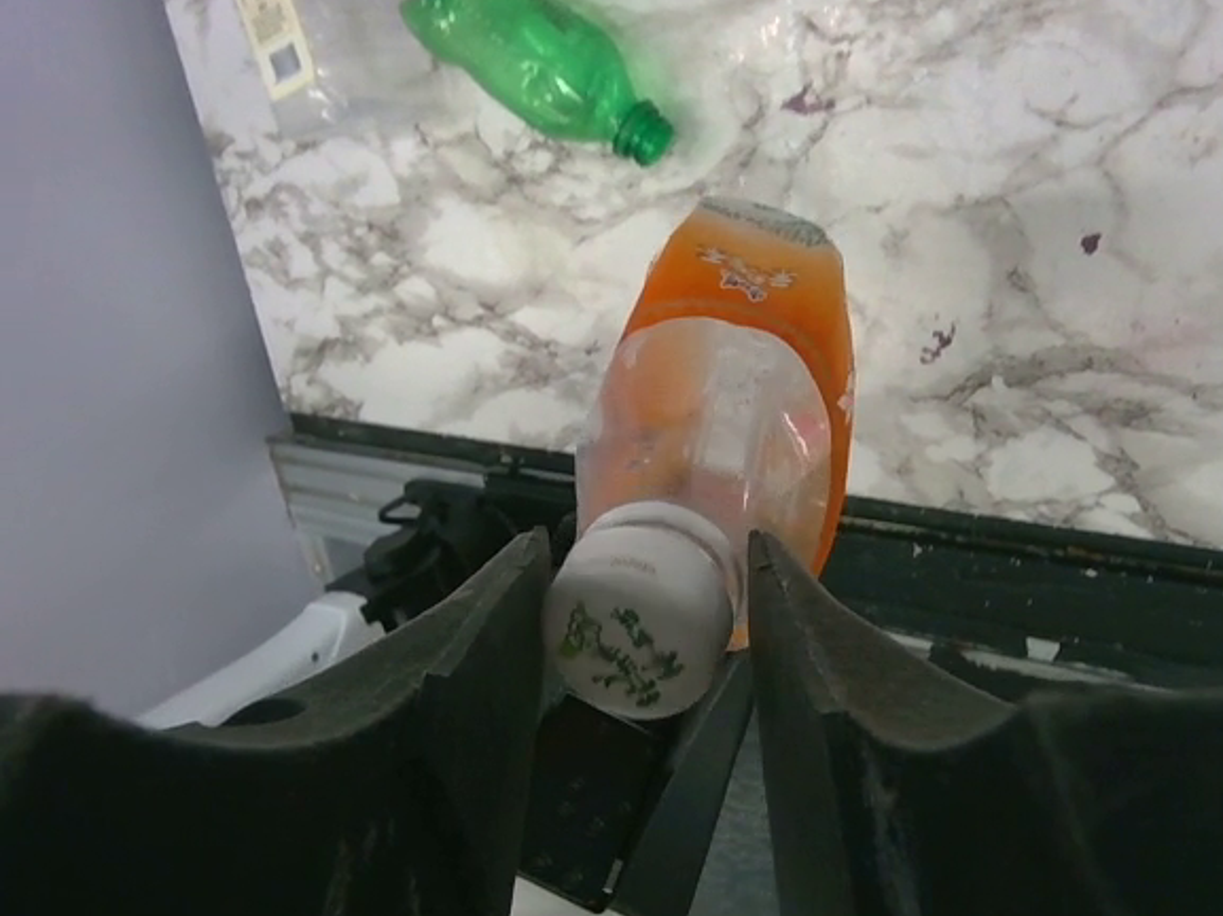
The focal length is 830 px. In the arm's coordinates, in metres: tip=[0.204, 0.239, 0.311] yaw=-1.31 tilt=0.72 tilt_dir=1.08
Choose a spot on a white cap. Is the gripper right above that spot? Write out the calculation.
White cap: pixel (639, 620)
Going straight down, the gripper lands at: (1025, 264)
Gap right in the image ≈ 0.012 m, ignoring height (the point only appears left of the landing spot because of the viewpoint)
Gap up in the image ≈ 0.003 m
Image right, in the arm's axes = (cos(yaw), sin(yaw)) = (cos(-1.31), sin(-1.31)) = (0.258, -0.966)
Image up, in the arm's axes = (-sin(yaw), cos(yaw)) = (0.966, 0.258)
Move = gap right × image right + gap up × image up = 0.012 × (0.258, -0.966) + 0.003 × (0.966, 0.258) = (0.006, -0.011) m
Target = tip + move = (0.204, 0.239) + (0.006, -0.011) = (0.210, 0.228) m
Length of the move = √(0.006² + (-0.011)²) = 0.013 m
Lined up (within 0.02 m)? 0.013 < 0.02, so yes
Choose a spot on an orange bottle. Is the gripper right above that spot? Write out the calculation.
Orange bottle: pixel (717, 433)
Going straight down, the gripper lands at: (1025, 264)
Gap right in the image ≈ 0.002 m
Gap up in the image ≈ 0.017 m, ignoring height (the point only appears below the landing spot because of the viewpoint)
Image right, in the arm's axes = (cos(yaw), sin(yaw)) = (cos(-1.31), sin(-1.31)) = (0.258, -0.966)
Image up, in the arm's axes = (-sin(yaw), cos(yaw)) = (0.966, 0.258)
Move = gap right × image right + gap up × image up = 0.002 × (0.258, -0.966) + 0.017 × (0.966, 0.258) = (0.017, 0.002) m
Target = tip + move = (0.204, 0.239) + (0.017, 0.002) = (0.221, 0.241) m
Length of the move = √(0.017² + 0.002²) = 0.017 m
Lined up (within 0.02 m)? 0.017 < 0.02, so yes
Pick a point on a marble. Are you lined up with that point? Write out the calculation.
Marble: pixel (1067, 143)
Going straight down, the gripper lands at: (1025, 264)
Gap right in the image ≈ 0.010 m
Gap up in the image ≈ 0.053 m
Image right, in the arm's axes = (cos(yaw), sin(yaw)) = (cos(-1.31), sin(-1.31)) = (0.258, -0.966)
Image up, in the arm's axes = (-sin(yaw), cos(yaw)) = (0.966, 0.258)
Move = gap right × image right + gap up × image up = 0.010 × (0.258, -0.966) + 0.053 × (0.966, 0.258) = (0.054, 0.004) m
Target = tip + move = (0.204, 0.239) + (0.054, 0.004) = (0.258, 0.243) m
Length of the move = √(0.054² + 0.004²) = 0.054 m
Lined up (within 0.02 m)? 0.054 ≥ 0.02, so no
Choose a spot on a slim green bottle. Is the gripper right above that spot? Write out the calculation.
Slim green bottle: pixel (477, 13)
Going straight down, the gripper lands at: (1025, 264)
Gap right in the image ≈ -0.264 m
Gap up in the image ≈ 0.114 m
Image right, in the arm's axes = (cos(yaw), sin(yaw)) = (cos(-1.31), sin(-1.31)) = (0.258, -0.966)
Image up, in the arm's axes = (-sin(yaw), cos(yaw)) = (0.966, 0.258)
Move = gap right × image right + gap up × image up = -0.264 × (0.258, -0.966) + 0.114 × (0.966, 0.258) = (0.042, 0.284) m
Target = tip + move = (0.204, 0.239) + (0.042, 0.284) = (0.246, 0.523) m
Length of the move = √(0.042² + 0.284²) = 0.287 m
Lined up (within 0.02 m)? 0.287 ≥ 0.02, so no
